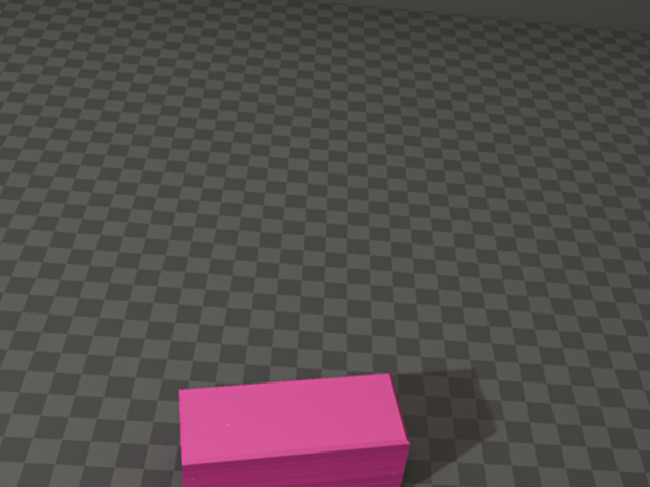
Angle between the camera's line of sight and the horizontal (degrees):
41°
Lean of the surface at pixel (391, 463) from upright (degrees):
0°
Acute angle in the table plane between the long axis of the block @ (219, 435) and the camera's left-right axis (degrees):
9°
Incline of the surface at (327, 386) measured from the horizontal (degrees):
0°
